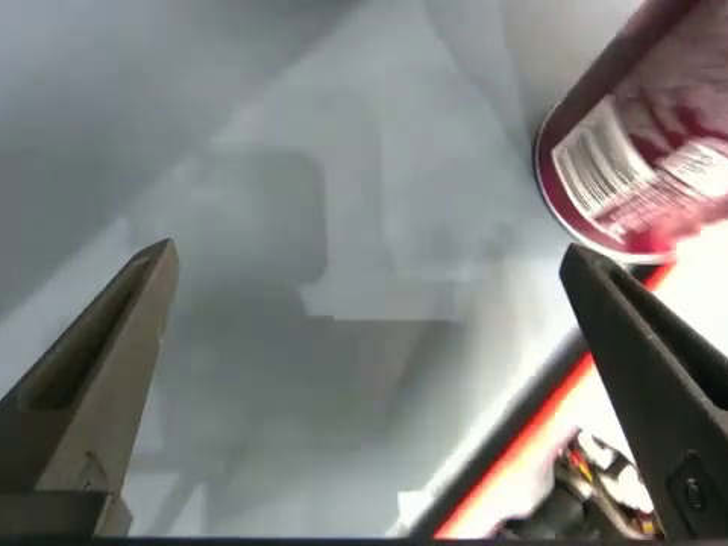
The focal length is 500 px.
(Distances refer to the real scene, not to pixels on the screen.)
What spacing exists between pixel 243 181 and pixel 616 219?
12.8cm

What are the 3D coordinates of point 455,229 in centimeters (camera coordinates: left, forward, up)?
(-3.3, 18.1, 1.5)

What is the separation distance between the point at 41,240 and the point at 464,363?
157 millimetres

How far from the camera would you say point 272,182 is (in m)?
0.184

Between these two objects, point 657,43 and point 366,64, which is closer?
point 657,43

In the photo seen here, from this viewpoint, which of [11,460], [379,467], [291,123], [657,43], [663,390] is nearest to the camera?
[11,460]

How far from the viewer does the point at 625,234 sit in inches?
6.54

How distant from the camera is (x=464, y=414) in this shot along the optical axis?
0.164 metres

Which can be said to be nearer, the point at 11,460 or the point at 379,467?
the point at 11,460

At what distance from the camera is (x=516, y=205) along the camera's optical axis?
18.5cm

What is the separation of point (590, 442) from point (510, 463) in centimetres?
3.2

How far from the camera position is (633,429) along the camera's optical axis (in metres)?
0.101

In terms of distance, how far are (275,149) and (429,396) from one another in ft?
0.349

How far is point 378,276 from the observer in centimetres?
17.6

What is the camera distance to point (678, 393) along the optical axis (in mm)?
88

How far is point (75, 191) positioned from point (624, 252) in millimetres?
199

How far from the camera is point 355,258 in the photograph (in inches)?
6.97

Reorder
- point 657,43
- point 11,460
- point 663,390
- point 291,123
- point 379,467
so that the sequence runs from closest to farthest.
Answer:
point 11,460 < point 663,390 < point 657,43 < point 379,467 < point 291,123

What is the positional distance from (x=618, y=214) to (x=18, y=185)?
211 mm

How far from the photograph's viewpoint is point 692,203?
139 mm

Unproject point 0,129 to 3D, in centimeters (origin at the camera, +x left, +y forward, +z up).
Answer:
(14.2, 18.5, 5.6)

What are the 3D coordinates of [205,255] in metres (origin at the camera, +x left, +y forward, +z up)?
(0.057, 0.175, 0.006)

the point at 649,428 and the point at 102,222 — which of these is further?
the point at 102,222
